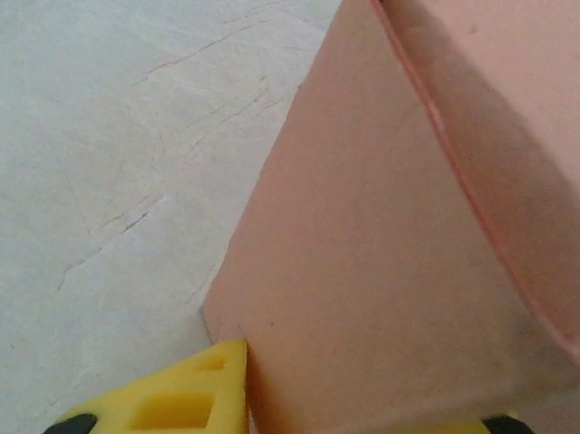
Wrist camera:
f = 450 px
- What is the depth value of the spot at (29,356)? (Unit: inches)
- About 4.1in.
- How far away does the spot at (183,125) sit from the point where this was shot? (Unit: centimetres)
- 15.3cm, roughly.
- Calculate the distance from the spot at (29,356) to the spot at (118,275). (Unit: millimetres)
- Somewhere around 28mm.
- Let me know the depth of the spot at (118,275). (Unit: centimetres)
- Looks like 12.1cm.
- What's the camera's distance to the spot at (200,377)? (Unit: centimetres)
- I'd say 7.5cm.
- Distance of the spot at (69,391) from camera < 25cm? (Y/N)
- Y
